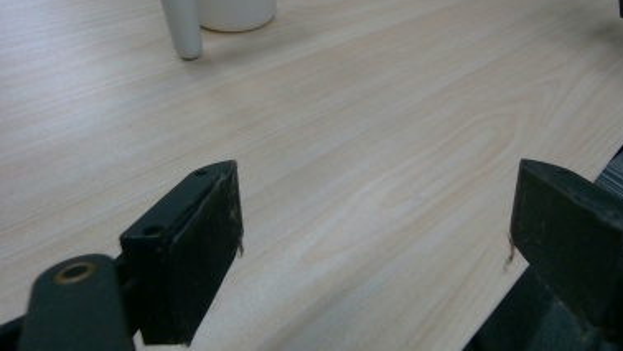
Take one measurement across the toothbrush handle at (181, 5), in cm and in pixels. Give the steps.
Real span ≈ 1.7 cm
Edge pixels: (164, 9), (194, 3)
Span in pixels = √((194 − 164)² + (9 − 3)²) = 31 px
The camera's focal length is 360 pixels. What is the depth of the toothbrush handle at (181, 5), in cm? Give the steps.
Depth = focal length × real span / span in pixels = 360 × 1.7 / 31 = 19.7 cm
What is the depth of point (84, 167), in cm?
16.4
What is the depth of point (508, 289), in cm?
15.5
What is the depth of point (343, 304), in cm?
14.0
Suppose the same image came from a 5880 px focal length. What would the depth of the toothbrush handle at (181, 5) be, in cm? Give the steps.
Depth = focal length × real span / span in pixels = 5880 × 1.7 / 31 = 322.5 cm
